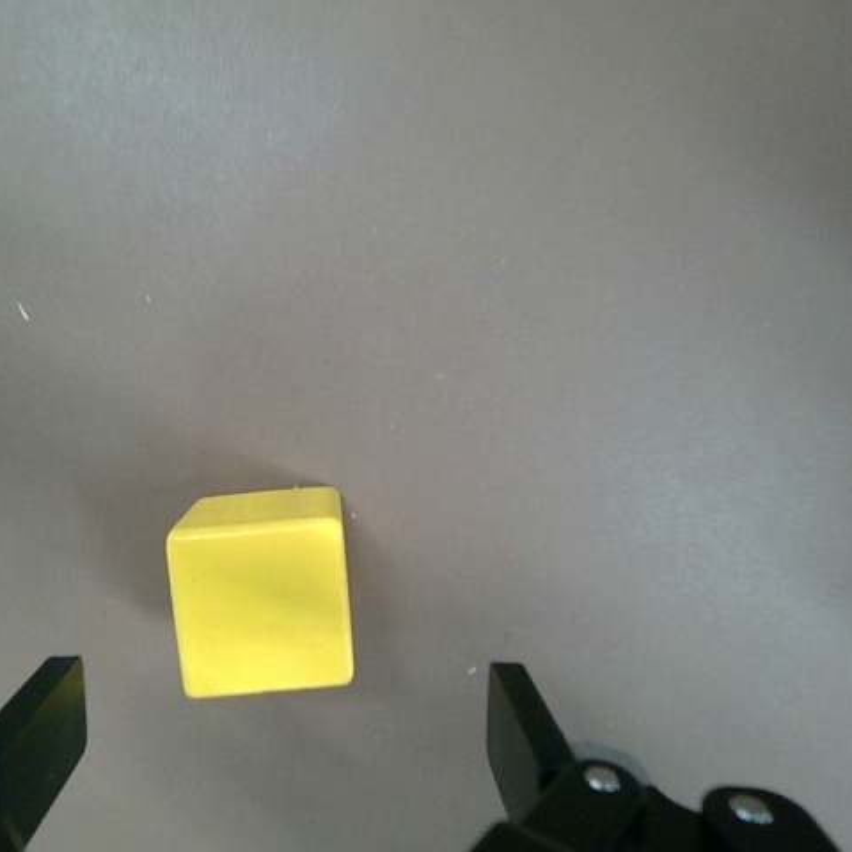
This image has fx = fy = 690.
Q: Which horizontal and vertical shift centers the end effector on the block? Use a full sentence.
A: Lining up the fingers on the block means moving them 0.4 in to the left and 0.6 in up.
